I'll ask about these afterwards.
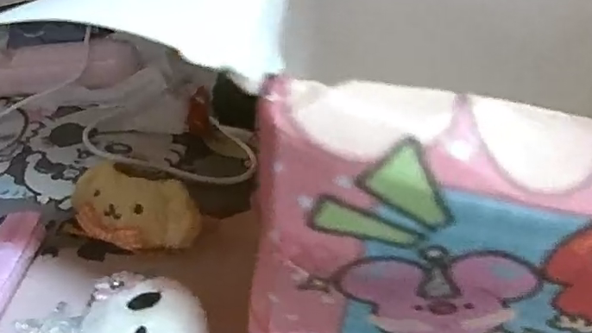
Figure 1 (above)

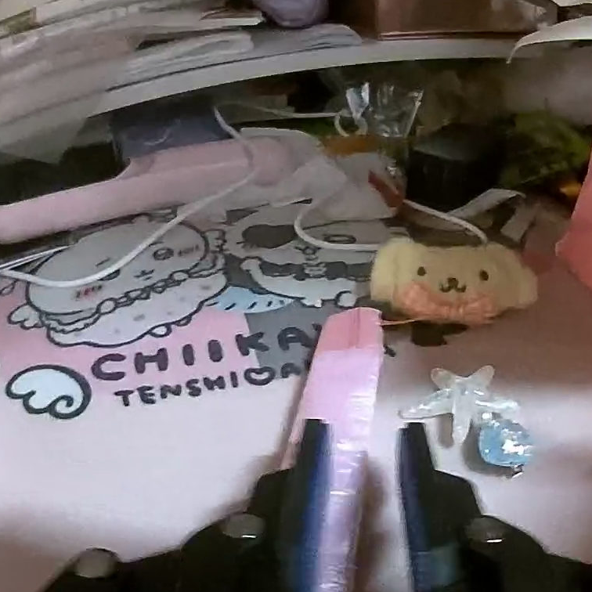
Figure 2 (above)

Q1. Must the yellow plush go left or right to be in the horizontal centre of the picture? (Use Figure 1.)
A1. Right

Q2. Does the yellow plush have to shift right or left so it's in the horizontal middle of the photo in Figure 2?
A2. Left

